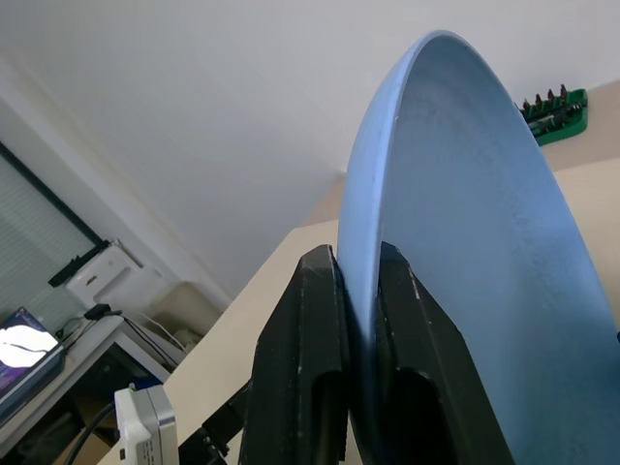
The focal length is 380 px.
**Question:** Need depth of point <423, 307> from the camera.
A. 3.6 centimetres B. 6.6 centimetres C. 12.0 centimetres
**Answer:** B

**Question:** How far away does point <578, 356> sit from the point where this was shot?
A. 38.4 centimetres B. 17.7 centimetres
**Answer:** B

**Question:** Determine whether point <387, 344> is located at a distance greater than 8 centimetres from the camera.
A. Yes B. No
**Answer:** B

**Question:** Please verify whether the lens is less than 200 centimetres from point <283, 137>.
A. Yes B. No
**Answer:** A

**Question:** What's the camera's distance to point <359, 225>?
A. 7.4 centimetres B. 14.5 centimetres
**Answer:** A

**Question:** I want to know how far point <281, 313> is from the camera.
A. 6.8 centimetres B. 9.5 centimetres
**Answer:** A

